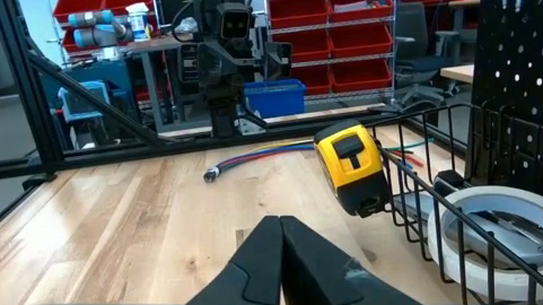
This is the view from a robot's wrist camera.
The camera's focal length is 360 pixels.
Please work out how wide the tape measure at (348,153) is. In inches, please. Just about 2.0 inches.
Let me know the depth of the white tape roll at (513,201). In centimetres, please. Around 29.4 centimetres.
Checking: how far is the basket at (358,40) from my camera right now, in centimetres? About 312.4 centimetres.
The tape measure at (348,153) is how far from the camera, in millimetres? 331 millimetres or so.
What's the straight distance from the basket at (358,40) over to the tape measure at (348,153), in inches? roughly 123.3 inches
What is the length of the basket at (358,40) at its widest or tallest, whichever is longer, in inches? Roughly 20.3 inches.
